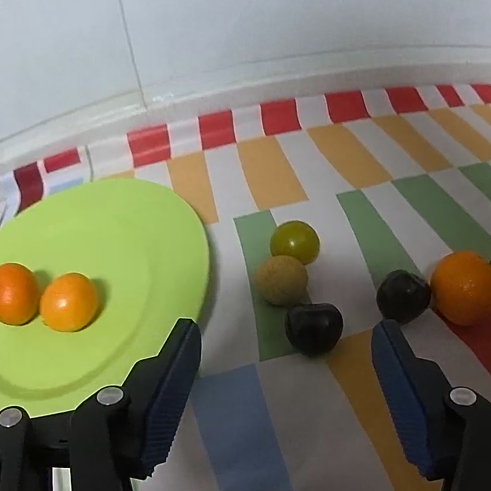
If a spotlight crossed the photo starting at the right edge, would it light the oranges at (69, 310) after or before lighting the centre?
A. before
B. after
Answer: B.
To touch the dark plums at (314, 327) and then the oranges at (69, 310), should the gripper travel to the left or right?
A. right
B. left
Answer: B.
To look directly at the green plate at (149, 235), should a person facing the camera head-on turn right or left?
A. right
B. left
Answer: A.
